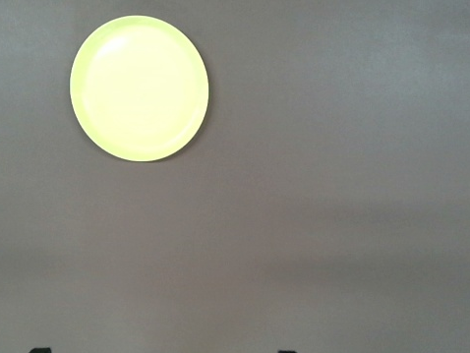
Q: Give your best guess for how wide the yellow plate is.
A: 7.3 in
